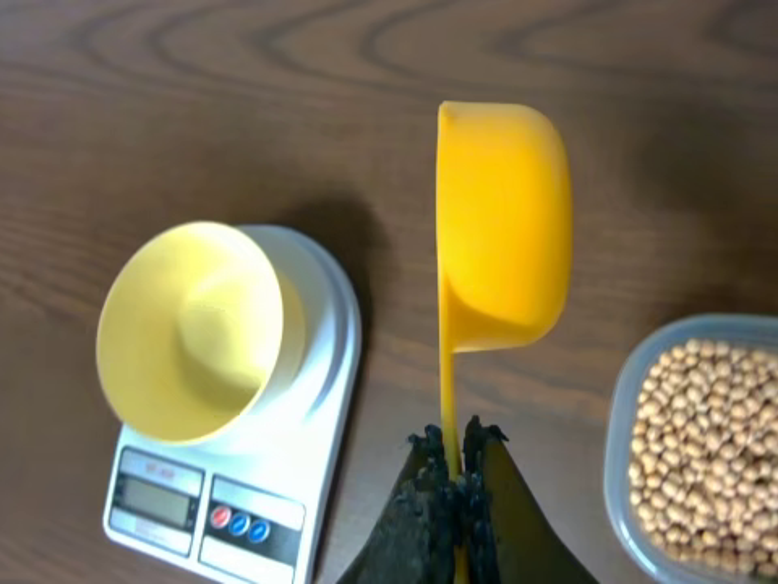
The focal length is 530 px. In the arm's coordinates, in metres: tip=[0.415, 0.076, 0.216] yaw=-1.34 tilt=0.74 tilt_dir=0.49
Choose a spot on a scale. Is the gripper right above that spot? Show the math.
Scale: pixel (214, 503)
Spot straight below the gripper: (531, 456)
Offset right in the picture ~ -0.193 m
Offset up in the picture ~ -0.030 m
Picture right, in the arm's axes = (cos(yaw), sin(yaw)) = (cos(-1.34), sin(-1.34)) = (0.229, -0.973)
Picture up, in the arm's axes = (-sin(yaw), cos(yaw)) = (0.973, 0.229)
Move = offset right * picture right + offset up * picture up = -0.193 * (0.229, -0.973) + (-0.030) * (0.973, 0.229) = (-0.073, 0.181) m
Goal = tip + move = (0.415, 0.076) + (-0.073, 0.181) = (0.342, 0.257) m
Distance to move = sqrt((-0.073)**2 + 0.181**2) = 0.195 m
Lined up (within 0.02 m)? 0.195 >= 0.02, so no
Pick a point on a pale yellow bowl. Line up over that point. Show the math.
Pale yellow bowl: pixel (200, 325)
Spot straight below the gripper: (531, 456)
Offset right in the picture ~ -0.199 m
Offset up in the picture ~ 0.077 m
Picture right, in the arm's axes = (cos(yaw), sin(yaw)) = (cos(-1.34), sin(-1.34)) = (0.229, -0.973)
Picture up, in the arm's axes = (-sin(yaw), cos(yaw)) = (0.973, 0.229)
Move = offset right * picture right + offset up * picture up = -0.199 * (0.229, -0.973) + 0.077 * (0.973, 0.229) = (0.029, 0.211) m
Goal = tip + move = (0.415, 0.076) + (0.029, 0.211) = (0.444, 0.287) m
Distance to move = sqrt(0.029**2 + 0.211**2) = 0.213 m
Lined up before moving (within 0.02 m)? 0.213 >= 0.02, so no
